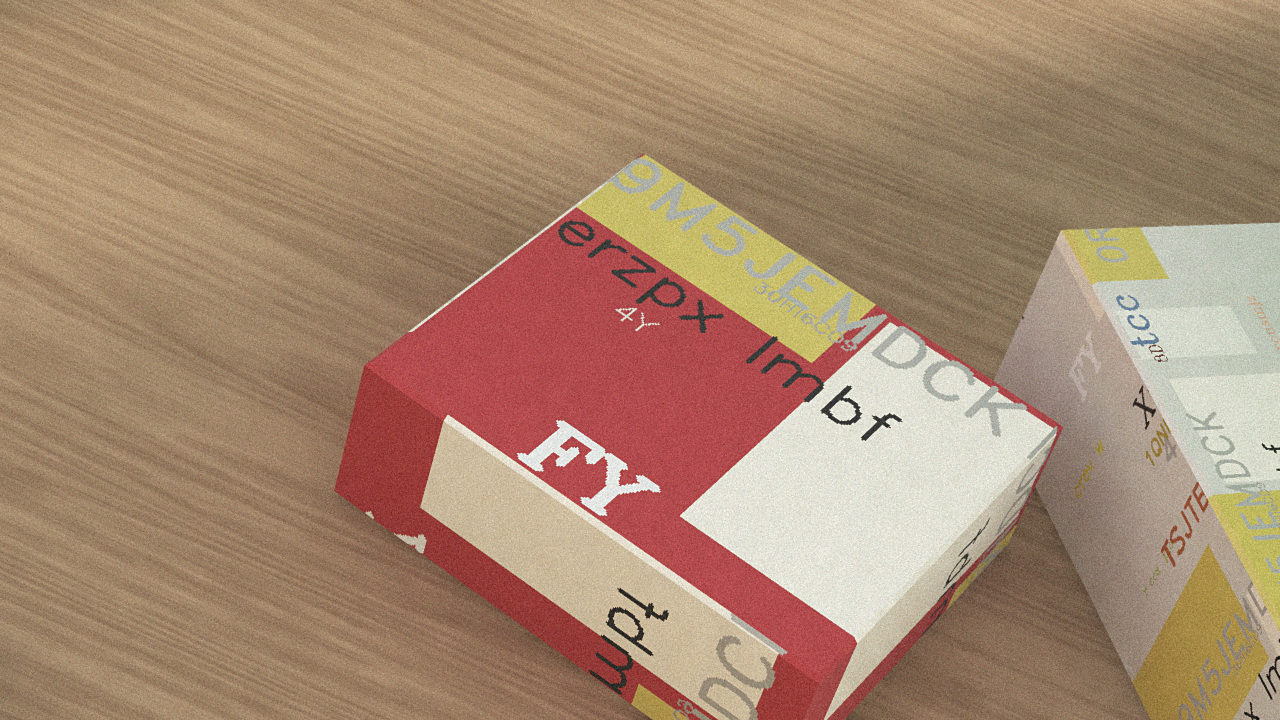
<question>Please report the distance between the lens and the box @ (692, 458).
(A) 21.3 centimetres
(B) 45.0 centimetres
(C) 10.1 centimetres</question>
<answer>(B)</answer>
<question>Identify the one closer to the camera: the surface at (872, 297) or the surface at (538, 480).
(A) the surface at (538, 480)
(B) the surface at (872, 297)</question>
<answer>(A)</answer>
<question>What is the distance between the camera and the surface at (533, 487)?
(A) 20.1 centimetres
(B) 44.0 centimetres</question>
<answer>(B)</answer>
